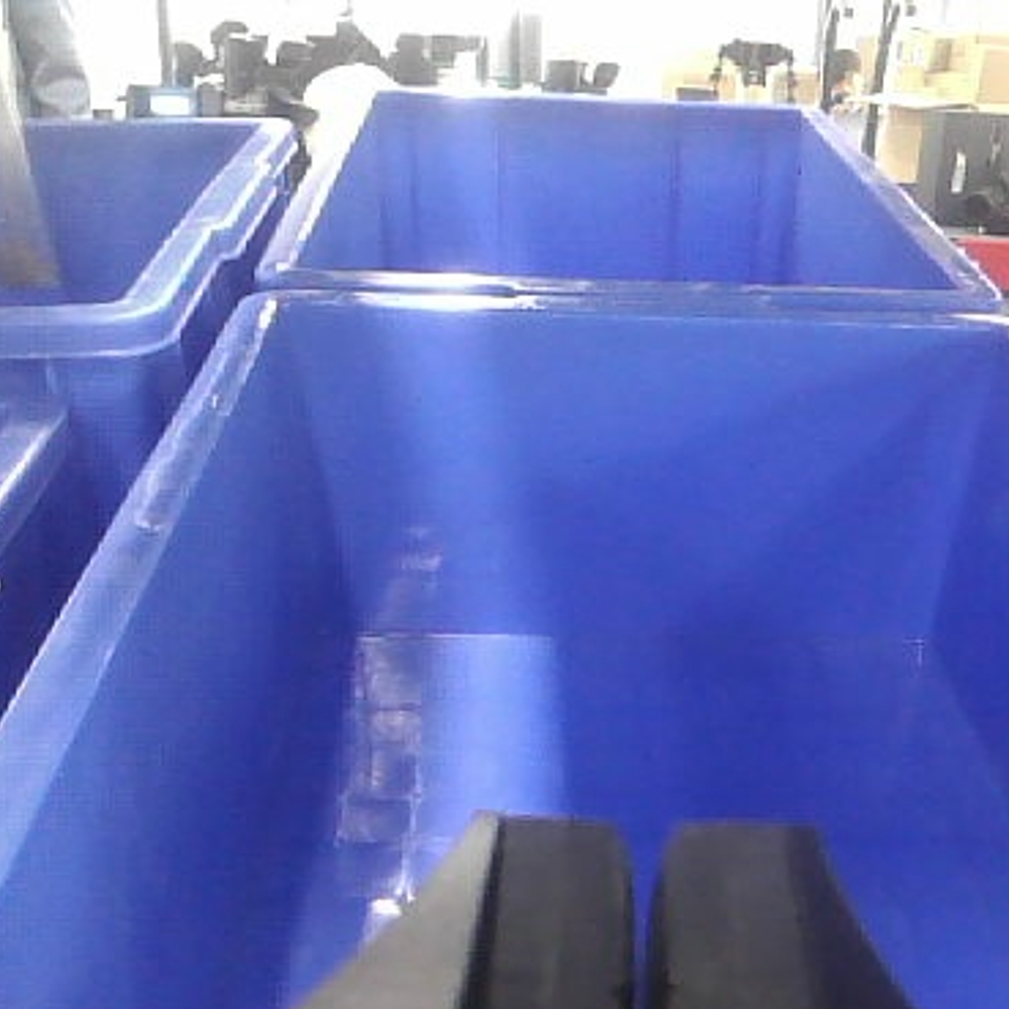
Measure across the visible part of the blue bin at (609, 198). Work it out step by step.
True span ≈ 34.5 cm
Edges: (302, 188), (916, 208)
Apparent span = √((916 − 302)² + (208 − 188)²) = 614 px
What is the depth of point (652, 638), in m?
0.67
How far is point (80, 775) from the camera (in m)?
0.31
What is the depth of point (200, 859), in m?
0.42
